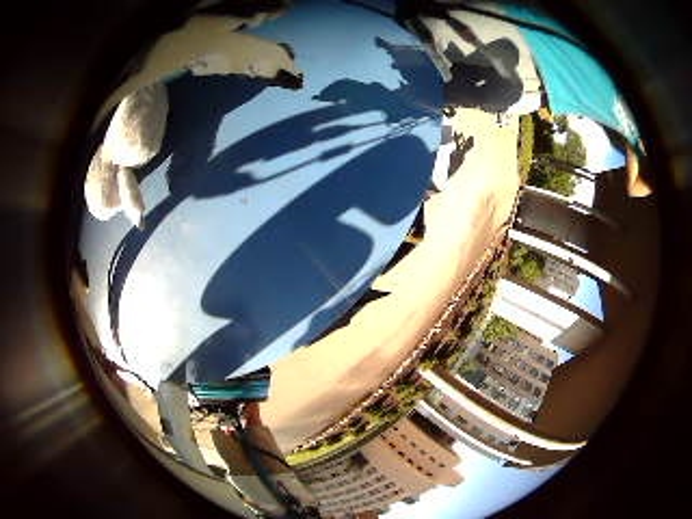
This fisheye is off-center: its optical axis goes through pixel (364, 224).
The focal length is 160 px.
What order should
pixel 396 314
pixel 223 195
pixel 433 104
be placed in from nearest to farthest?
1. pixel 223 195
2. pixel 433 104
3. pixel 396 314

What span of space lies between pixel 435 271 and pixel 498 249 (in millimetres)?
5132

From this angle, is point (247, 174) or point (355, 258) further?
point (355, 258)

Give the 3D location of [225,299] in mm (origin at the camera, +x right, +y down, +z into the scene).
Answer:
(-180, 77, 169)

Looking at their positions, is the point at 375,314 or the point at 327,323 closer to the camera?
the point at 327,323

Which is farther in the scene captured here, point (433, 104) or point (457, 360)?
point (457, 360)

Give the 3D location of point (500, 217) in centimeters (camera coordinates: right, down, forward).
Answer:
(474.7, -82.6, 446.6)

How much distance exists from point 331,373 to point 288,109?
100.44 inches

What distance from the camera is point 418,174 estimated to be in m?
0.312

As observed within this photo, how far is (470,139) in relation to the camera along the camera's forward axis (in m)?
1.886

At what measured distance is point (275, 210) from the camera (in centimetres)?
18.0

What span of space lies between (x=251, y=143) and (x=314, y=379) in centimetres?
244.8

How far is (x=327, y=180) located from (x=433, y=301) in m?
3.380

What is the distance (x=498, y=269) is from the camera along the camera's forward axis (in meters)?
5.367

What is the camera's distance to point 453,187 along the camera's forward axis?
2042 mm

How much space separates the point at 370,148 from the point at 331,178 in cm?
8.1

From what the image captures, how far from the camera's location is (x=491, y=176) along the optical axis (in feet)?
9.790

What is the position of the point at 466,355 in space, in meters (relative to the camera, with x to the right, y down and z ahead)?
(4.175, 4.575, 4.924)

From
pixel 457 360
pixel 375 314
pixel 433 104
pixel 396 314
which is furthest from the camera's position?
pixel 457 360

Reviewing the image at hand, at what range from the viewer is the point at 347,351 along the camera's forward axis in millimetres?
1795

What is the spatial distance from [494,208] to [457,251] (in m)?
2.438

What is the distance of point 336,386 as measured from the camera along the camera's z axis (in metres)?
2.013

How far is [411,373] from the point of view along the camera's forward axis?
393.9 cm
